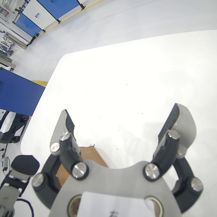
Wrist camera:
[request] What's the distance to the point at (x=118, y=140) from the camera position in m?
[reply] 0.259 m
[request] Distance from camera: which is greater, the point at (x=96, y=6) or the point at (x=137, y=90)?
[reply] the point at (x=96, y=6)
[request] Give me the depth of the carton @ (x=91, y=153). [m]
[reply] 0.270 m
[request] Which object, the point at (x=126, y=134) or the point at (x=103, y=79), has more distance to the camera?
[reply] the point at (x=103, y=79)
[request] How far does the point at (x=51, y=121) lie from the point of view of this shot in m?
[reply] 0.447 m
